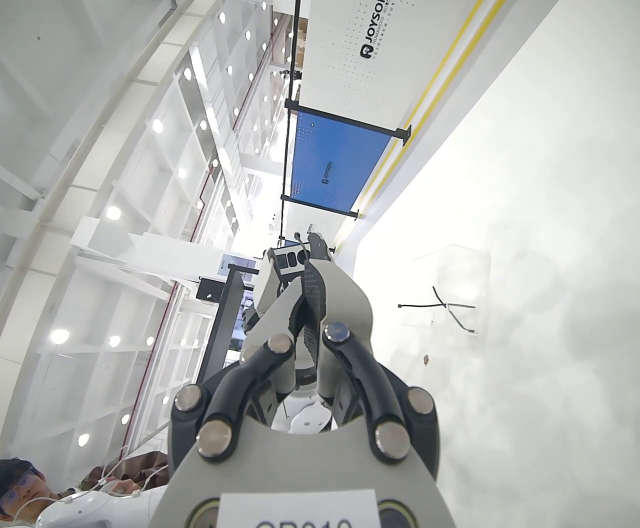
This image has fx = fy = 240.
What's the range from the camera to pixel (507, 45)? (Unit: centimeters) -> around 103.4 centimeters
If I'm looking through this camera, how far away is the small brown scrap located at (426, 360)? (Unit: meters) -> around 0.334 meters
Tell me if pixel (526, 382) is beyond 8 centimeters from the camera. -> yes
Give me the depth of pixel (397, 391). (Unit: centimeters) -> around 7.3 centimeters
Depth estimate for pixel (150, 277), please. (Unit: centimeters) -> around 386.5 centimeters
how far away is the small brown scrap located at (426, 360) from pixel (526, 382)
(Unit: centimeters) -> around 15.0 centimeters
